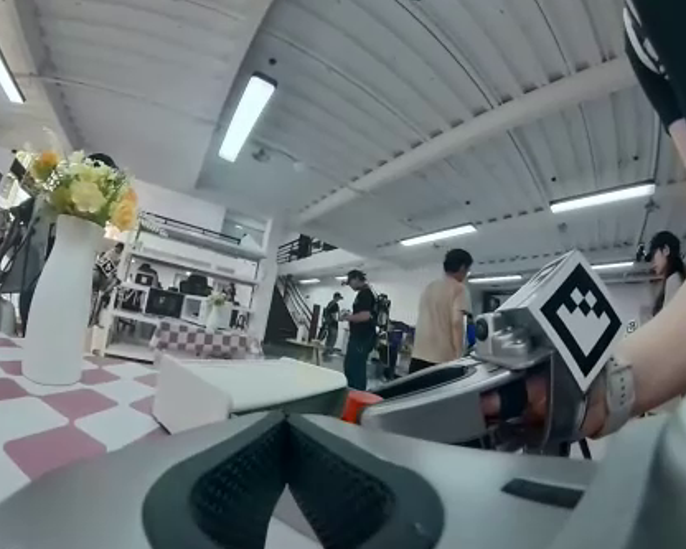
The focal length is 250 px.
Q: Say the depth of pixel (340, 266). [m] Reply in plain English.
A: That's 5.39 m.
Q: does pixel (361, 106) exceed 4 m in distance from the camera
Answer yes or no.
A: no
Q: Which lies at the greater depth: pixel (304, 121) or pixel (271, 330)? Reply in plain English.
A: Pixel (271, 330) is further.
Q: How far away does pixel (401, 383) sit from the point where this was shot, in m? Reply in plain English.
A: Approximately 0.21 m.
Q: What's the length of the vector from pixel (304, 121) to pixel (361, 106), in m? Reply in plain English.
A: Around 0.61 m.
Q: Would you say pixel (145, 162) is behind pixel (516, 223), depth-wise, from the camera's view? Answer yes or no.
A: no
Q: How far are pixel (516, 223) and pixel (401, 383) from each other, in m? Reply in plain English.
A: Roughly 4.54 m.
